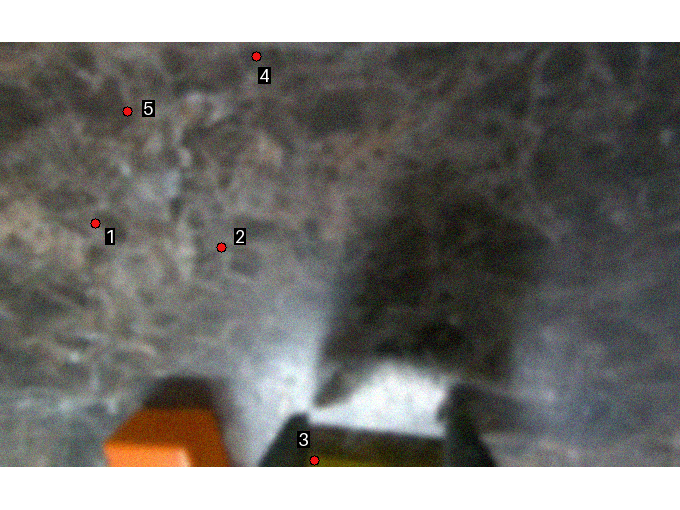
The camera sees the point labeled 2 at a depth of 10 cm.
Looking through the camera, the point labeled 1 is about 10 cm away.
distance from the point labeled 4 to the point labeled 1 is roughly 7 cm
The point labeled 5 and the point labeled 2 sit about 4 cm from each other.
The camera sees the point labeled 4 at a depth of 8 cm.
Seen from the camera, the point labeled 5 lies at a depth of 9 cm.
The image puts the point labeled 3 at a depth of 11 cm.
